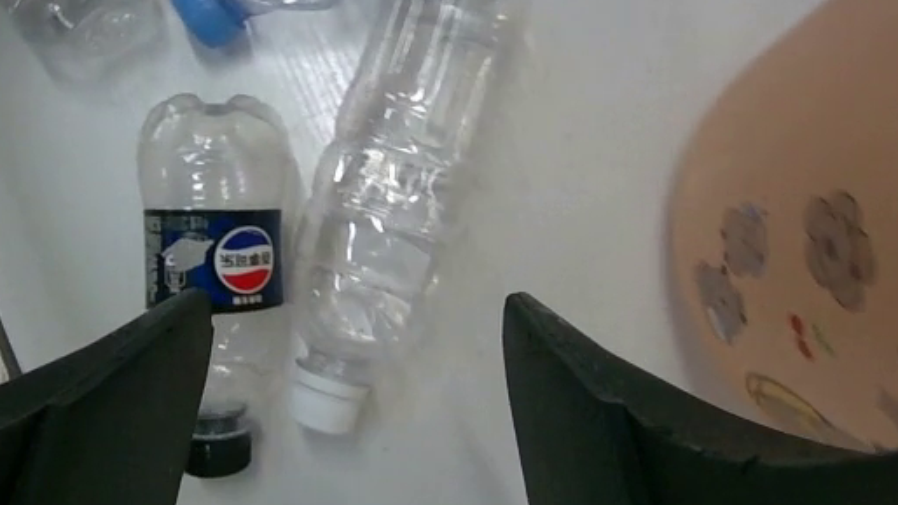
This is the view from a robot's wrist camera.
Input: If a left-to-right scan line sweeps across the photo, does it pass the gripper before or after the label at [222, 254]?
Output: after
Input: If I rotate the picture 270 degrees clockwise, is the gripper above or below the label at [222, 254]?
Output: above
